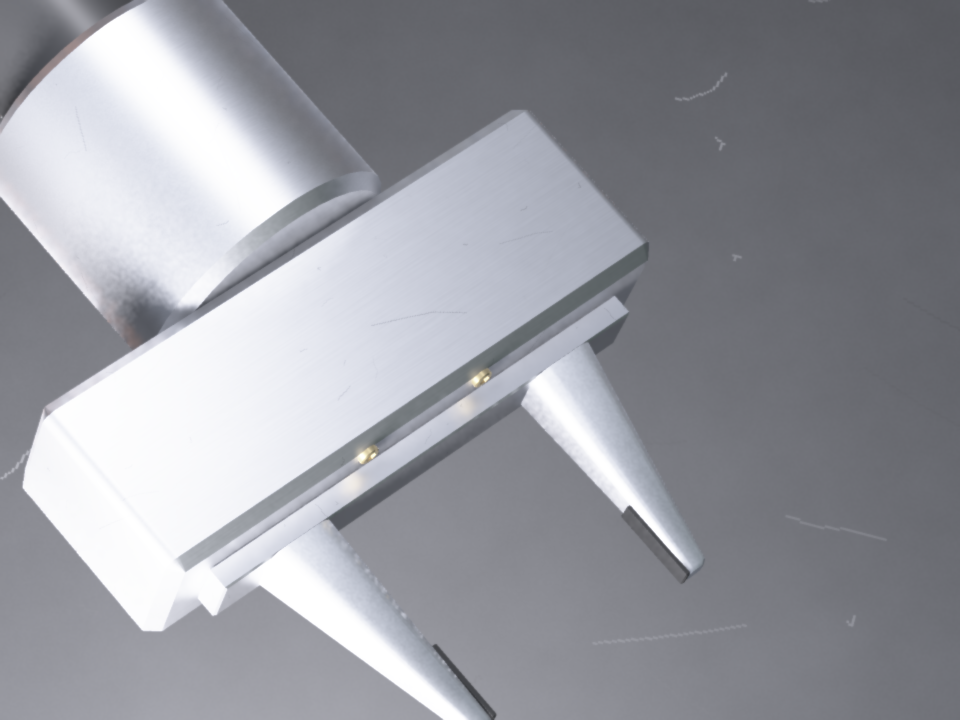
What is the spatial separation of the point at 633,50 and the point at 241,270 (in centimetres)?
36.5

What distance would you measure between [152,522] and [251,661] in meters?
0.279

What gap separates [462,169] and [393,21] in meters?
0.322

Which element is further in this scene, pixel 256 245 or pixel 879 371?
pixel 879 371

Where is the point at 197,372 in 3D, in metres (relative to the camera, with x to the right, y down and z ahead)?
(-0.061, 0.003, 0.872)

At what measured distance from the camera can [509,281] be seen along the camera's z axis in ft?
2.962

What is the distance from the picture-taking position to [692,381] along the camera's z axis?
3.843 ft

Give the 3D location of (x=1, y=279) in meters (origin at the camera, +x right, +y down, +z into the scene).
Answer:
(-0.141, -0.024, 1.185)

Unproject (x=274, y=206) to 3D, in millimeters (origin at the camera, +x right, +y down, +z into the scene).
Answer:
(-45, -34, 879)

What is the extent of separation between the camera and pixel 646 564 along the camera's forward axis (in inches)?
44.99

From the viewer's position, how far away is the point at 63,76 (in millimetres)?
889

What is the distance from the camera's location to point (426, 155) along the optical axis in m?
1.207

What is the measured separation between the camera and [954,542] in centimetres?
114.7

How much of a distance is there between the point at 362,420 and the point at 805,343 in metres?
0.325

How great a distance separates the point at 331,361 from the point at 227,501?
0.142 feet

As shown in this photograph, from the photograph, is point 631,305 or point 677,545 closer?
point 677,545

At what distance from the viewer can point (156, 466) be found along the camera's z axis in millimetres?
859

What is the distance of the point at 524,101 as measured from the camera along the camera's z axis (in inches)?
47.90

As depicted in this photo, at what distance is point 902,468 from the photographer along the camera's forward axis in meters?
1.158

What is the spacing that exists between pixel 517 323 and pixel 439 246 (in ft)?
0.082
